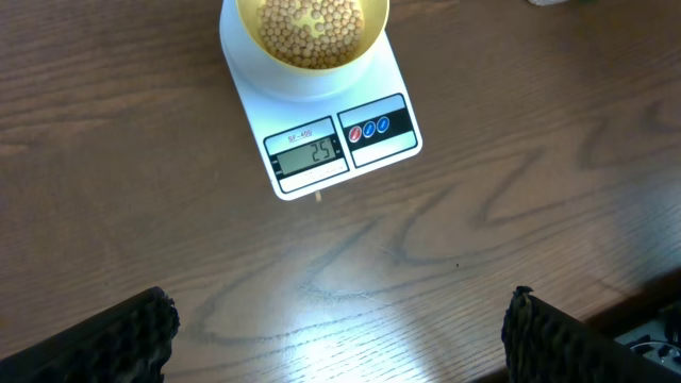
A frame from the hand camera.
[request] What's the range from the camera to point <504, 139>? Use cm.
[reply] 37.1
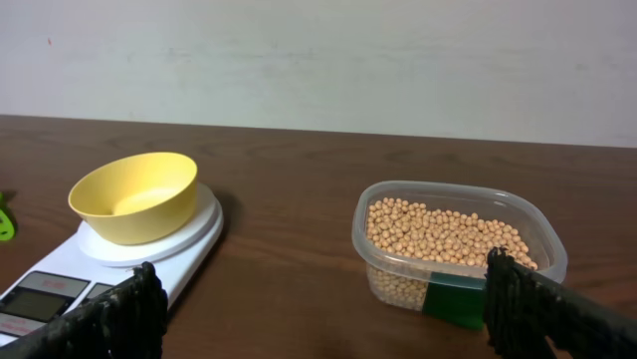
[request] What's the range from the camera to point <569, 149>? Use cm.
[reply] 52.6
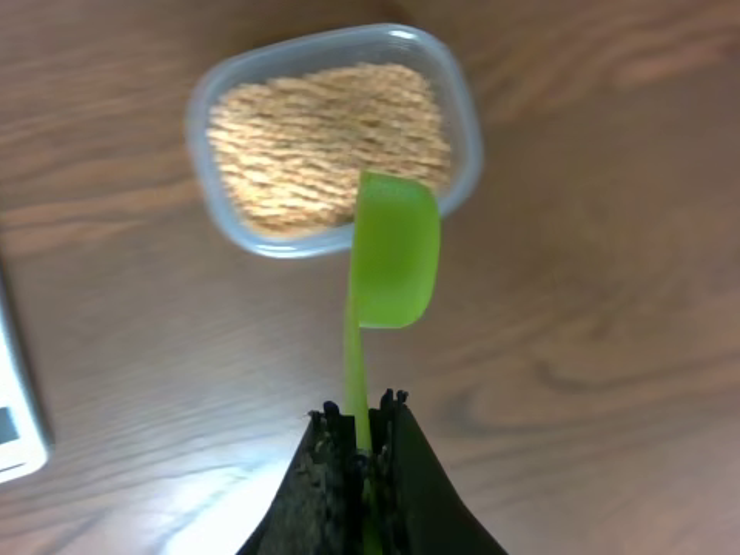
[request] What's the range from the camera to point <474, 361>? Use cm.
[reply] 37.6
